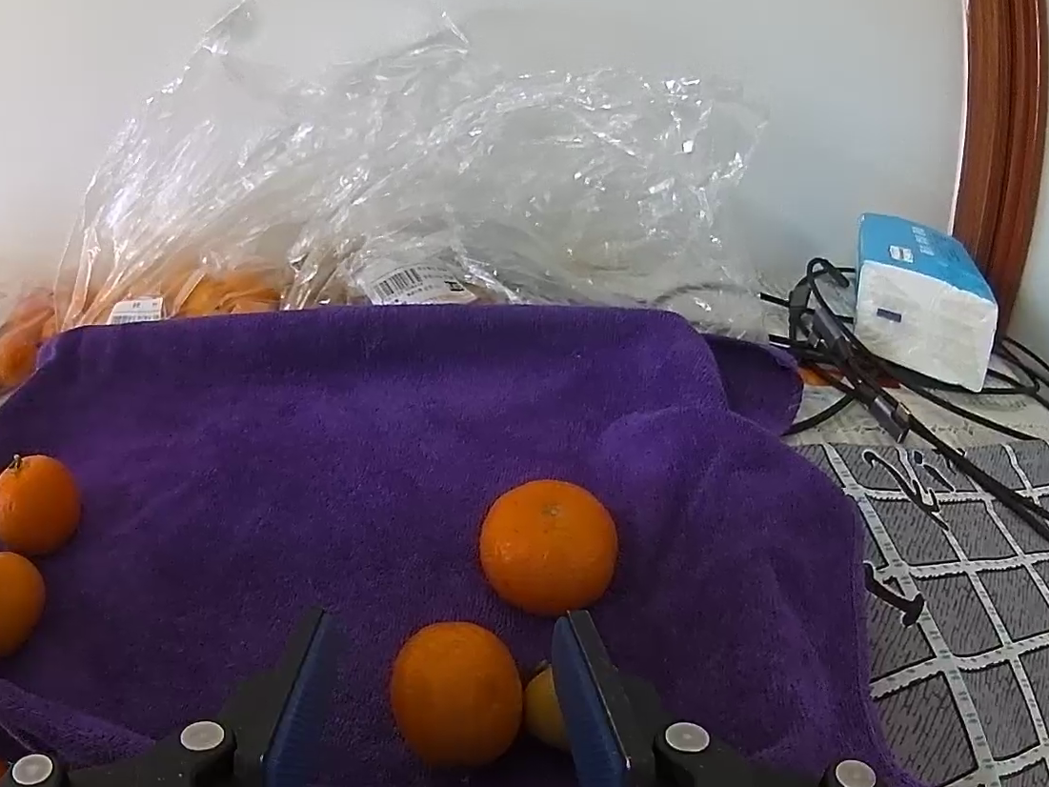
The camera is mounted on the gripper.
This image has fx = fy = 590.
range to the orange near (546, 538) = 15.4 cm
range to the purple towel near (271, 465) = 23.0 cm
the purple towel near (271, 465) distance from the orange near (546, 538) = 12.5 cm
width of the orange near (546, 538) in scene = 3.8 cm
